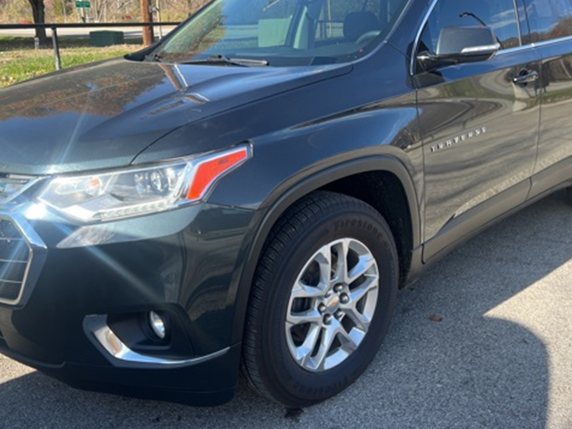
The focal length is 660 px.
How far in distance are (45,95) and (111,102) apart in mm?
455

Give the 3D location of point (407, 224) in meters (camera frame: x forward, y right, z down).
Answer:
(3.03, 0.56, 0.05)

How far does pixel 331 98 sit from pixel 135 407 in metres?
1.52

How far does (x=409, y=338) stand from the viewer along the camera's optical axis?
3287 millimetres

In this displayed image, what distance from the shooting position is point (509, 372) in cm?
296

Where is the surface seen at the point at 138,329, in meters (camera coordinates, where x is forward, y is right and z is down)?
(2.33, -0.52, 0.40)

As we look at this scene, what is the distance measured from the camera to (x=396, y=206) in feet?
9.89

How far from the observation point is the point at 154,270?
219 cm

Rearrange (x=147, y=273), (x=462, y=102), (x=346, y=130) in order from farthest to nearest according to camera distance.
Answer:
(x=462, y=102), (x=346, y=130), (x=147, y=273)

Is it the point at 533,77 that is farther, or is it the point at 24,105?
the point at 533,77

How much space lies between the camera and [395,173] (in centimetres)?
285

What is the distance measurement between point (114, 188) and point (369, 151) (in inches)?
41.6

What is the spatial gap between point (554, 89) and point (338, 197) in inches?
77.7

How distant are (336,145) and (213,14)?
74.3 inches

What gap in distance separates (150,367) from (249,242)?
56 cm

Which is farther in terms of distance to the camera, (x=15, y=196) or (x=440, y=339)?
(x=440, y=339)

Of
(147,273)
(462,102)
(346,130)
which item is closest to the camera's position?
(147,273)

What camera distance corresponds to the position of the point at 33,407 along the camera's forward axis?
2.81 metres

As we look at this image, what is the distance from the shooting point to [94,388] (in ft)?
7.92

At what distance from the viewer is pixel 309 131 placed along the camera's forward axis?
97.7 inches

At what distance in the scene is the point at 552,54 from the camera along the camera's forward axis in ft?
12.7

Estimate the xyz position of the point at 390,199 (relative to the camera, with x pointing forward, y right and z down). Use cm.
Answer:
(301, 48, -7)

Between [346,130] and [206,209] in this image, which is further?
[346,130]
